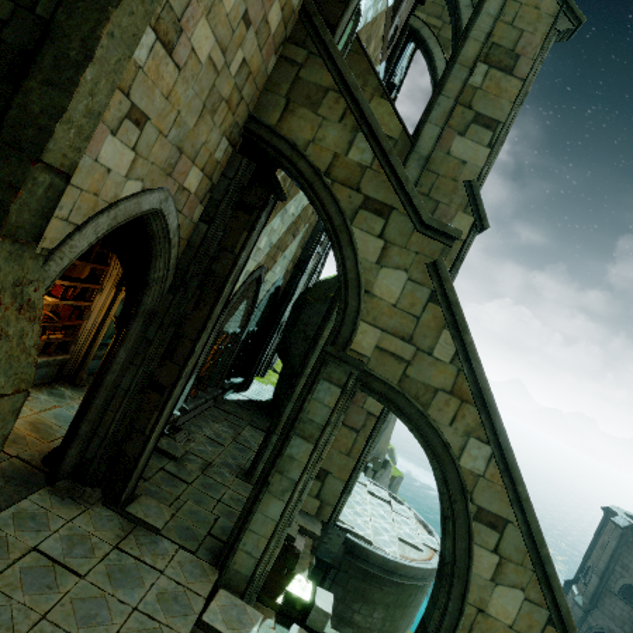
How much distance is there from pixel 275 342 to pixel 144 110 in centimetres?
2073

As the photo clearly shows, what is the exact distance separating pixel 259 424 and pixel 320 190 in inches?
462

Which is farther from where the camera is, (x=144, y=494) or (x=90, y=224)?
(x=144, y=494)

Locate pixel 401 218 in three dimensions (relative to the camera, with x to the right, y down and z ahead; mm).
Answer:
(1576, -1817, 8228)

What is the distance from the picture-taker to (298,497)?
27.5 feet

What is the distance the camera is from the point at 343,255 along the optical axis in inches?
326

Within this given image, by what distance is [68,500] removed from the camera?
8.41 meters

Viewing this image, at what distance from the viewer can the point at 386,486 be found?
24825 millimetres

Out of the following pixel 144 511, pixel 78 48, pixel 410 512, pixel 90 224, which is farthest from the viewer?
pixel 410 512

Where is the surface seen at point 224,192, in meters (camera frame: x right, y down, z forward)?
(-1.75, -2.39, 8.52)

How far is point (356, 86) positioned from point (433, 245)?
3.26m

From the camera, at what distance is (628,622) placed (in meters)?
26.4

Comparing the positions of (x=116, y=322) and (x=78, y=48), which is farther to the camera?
(x=116, y=322)

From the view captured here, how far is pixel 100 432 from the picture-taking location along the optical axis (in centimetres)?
866

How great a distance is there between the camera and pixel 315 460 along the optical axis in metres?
8.37

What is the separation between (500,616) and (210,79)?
33.2 ft

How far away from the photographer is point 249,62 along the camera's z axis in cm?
746

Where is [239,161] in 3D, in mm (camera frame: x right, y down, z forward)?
(-1460, -2981, 8498)

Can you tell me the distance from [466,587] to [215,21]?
990cm

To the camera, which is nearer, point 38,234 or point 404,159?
point 38,234

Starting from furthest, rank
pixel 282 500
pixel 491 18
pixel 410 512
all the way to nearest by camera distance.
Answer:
1. pixel 410 512
2. pixel 491 18
3. pixel 282 500

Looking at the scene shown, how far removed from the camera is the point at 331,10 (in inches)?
338

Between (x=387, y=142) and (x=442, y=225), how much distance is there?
1818 mm
